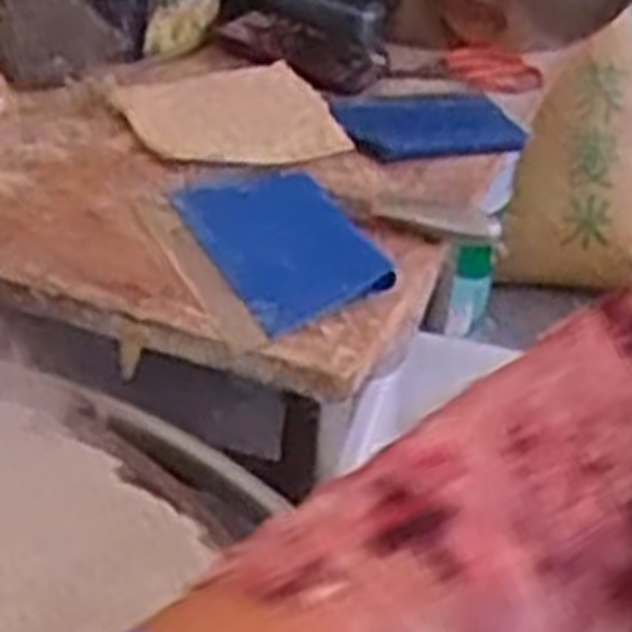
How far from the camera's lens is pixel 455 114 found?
109.4 centimetres

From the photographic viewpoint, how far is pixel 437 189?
97.9 centimetres

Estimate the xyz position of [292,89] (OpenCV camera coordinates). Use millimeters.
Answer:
(-19, -184, 1078)

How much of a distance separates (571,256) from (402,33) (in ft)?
2.501

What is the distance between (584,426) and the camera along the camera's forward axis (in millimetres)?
369

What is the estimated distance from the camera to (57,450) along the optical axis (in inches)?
25.95

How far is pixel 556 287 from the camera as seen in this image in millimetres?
1943

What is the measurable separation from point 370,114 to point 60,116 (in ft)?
0.799

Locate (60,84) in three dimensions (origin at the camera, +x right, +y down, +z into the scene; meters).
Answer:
(-0.199, -0.182, 1.053)

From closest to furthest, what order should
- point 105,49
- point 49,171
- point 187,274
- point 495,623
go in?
point 495,623, point 187,274, point 49,171, point 105,49

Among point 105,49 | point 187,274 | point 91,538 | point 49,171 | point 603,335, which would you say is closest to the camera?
point 603,335

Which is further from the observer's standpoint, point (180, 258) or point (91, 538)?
point (180, 258)

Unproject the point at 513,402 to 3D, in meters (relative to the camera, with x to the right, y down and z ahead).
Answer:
(0.056, 0.025, 0.377)

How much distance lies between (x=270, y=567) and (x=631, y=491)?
0.104m

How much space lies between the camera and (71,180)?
945mm

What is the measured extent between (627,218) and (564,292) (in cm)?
14.6

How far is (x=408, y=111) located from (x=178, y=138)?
0.201m

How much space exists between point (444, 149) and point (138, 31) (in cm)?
27.8

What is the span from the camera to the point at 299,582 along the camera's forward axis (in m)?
0.330

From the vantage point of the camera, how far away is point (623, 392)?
14.71 inches

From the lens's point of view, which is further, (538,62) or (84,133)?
(538,62)

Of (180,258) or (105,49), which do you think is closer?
(180,258)

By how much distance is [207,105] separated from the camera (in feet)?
3.423
